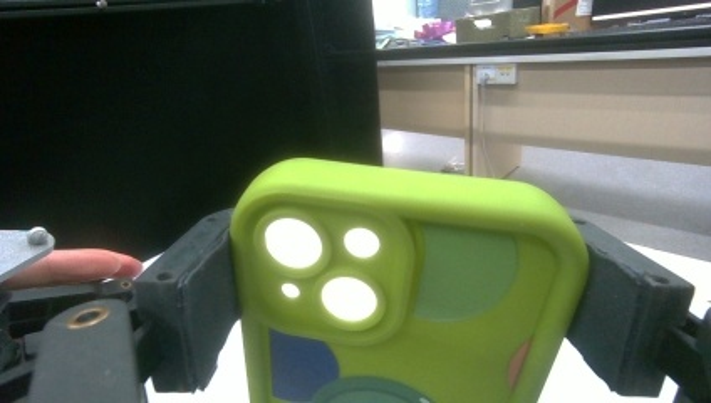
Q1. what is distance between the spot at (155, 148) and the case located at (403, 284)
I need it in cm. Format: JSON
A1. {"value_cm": 121.0}

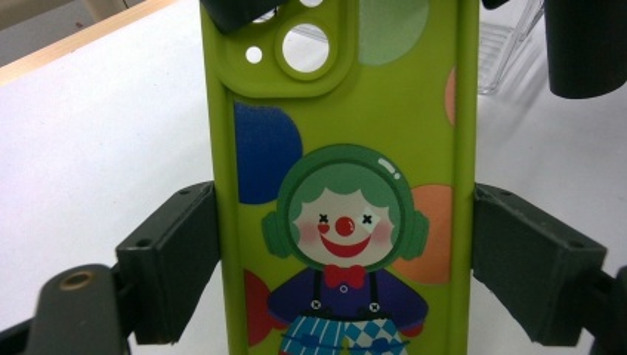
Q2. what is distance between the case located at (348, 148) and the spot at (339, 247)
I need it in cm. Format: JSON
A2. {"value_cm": 2.6}

